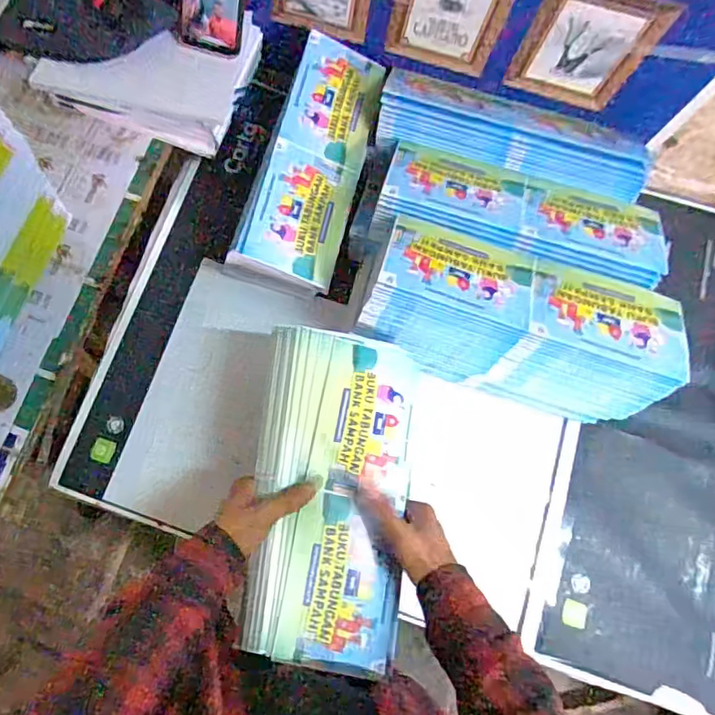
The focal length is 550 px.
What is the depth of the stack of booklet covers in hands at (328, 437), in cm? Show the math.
Edges: (348, 334), (315, 669)
Actual size ≈ 33.2 cm
Apparent size = √((348 − 315)² + (669 − 334)²) = 337 px
Depth = focal length × actual size ÷ apparent size = 550 × 33.2 ÷ 337 = 54.2 cm
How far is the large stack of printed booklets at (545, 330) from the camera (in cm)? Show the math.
Edges: (374, 284), (688, 381)
Actual size ≈ 36.3 cm
Apparent size = √((688 − 374)² + (381 − 284)²) = 329 px
Depth = focal length × actual size ÷ apparent size = 550 × 36.3 ÷ 329 = 60.7 cm
